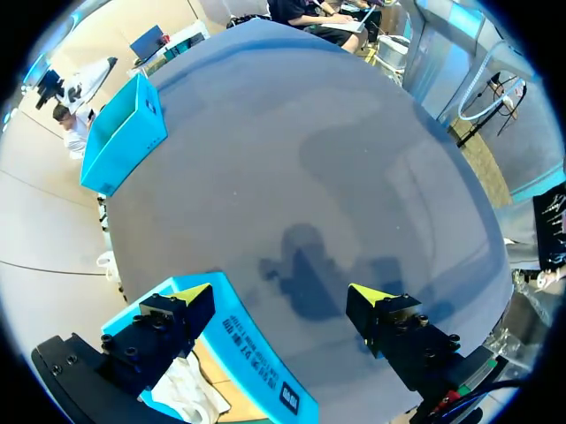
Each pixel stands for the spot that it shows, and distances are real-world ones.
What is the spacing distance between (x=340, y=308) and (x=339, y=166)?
0.26 meters

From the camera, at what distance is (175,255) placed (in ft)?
1.15

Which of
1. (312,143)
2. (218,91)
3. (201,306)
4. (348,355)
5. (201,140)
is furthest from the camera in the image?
(218,91)

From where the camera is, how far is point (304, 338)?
0.919 feet

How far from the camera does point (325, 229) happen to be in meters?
0.32

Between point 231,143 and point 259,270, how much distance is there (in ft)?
0.91

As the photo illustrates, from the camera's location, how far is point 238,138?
0.39 metres

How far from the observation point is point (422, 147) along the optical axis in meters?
0.32

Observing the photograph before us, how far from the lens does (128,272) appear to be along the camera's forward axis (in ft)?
1.19

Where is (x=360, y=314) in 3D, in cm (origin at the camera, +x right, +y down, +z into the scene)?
(4.4, 5.6, 8.8)

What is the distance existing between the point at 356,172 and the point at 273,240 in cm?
20.1

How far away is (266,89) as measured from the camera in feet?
1.34

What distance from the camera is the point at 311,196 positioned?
0.33 m

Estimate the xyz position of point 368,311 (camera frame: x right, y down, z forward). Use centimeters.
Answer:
(4.5, 4.9, 8.0)

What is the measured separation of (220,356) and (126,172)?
563 millimetres

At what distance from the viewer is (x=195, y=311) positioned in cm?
8.3

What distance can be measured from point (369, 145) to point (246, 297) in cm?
38.2

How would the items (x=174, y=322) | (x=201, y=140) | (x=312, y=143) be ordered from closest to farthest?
(x=174, y=322), (x=312, y=143), (x=201, y=140)

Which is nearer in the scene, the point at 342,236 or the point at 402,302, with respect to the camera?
the point at 402,302

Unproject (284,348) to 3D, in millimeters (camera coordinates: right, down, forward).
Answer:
(5, 243, 280)

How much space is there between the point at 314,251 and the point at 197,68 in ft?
2.52

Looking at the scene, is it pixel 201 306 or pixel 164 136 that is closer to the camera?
pixel 201 306

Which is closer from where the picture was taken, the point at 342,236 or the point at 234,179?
the point at 342,236
